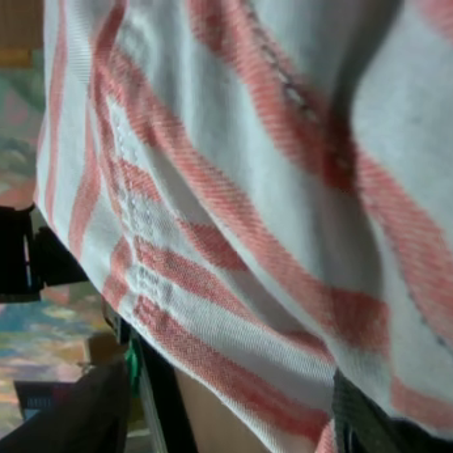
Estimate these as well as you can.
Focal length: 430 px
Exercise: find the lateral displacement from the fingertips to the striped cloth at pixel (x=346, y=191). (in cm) Right by 1.9cm
